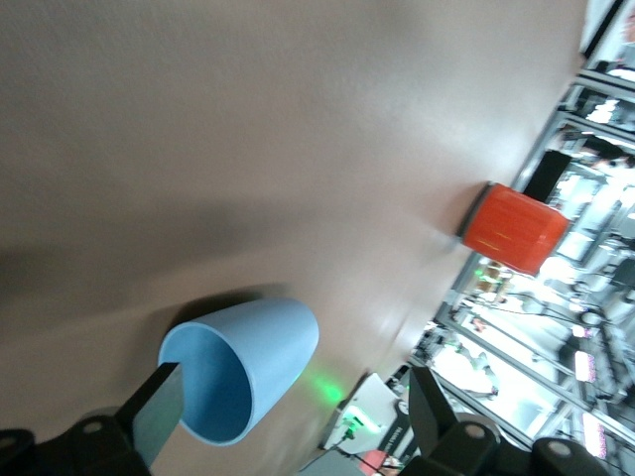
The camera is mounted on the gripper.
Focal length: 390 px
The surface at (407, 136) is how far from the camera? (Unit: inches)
16
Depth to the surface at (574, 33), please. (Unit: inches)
36
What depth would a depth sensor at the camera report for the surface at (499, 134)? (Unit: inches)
31
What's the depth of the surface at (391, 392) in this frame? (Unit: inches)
37
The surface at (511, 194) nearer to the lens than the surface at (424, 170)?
no
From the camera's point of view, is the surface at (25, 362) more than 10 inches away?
no
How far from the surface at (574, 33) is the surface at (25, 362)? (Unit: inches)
46
